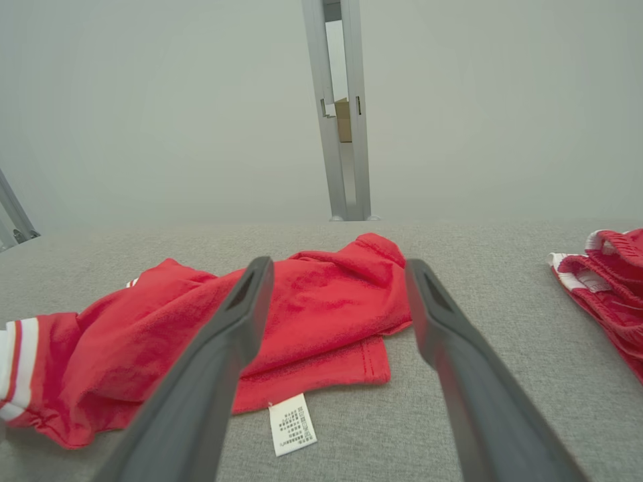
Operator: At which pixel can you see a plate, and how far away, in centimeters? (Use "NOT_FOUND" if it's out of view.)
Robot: NOT_FOUND
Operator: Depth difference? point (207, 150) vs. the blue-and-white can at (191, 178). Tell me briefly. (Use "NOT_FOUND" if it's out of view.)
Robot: NOT_FOUND
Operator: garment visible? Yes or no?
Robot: yes
